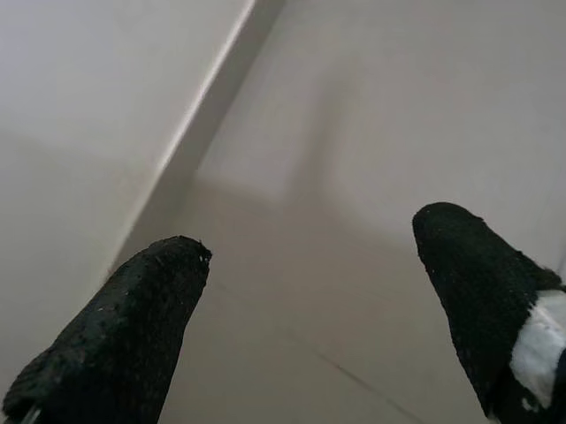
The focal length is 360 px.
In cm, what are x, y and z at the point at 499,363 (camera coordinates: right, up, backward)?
(3.8, -2.7, -6.4)

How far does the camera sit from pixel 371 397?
446mm

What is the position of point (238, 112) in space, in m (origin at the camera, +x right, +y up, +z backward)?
(-0.116, 0.238, -0.863)

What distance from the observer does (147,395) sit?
6.3 centimetres

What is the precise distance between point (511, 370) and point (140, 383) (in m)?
0.064

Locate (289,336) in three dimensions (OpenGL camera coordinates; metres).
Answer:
(0.005, -0.193, -0.552)

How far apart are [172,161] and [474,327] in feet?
2.639

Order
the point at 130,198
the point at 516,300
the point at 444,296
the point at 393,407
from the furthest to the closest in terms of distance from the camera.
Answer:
the point at 130,198 > the point at 393,407 > the point at 444,296 > the point at 516,300

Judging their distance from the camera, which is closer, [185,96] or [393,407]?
[393,407]

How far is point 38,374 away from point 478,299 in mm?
77

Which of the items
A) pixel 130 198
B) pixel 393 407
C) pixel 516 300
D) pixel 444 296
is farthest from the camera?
pixel 130 198

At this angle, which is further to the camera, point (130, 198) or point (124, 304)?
point (130, 198)

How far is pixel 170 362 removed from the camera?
7.3cm

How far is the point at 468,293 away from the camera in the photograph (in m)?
0.073

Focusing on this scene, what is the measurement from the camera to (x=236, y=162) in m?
0.838

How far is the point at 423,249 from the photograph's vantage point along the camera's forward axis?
0.321 ft

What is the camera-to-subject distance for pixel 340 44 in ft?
2.596

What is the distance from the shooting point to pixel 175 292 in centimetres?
7.9

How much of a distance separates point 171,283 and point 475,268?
64 millimetres

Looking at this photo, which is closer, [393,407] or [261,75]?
[393,407]

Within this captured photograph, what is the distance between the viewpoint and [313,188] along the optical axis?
0.646 metres

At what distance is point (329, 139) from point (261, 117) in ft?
0.782

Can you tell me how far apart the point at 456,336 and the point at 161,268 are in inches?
2.59
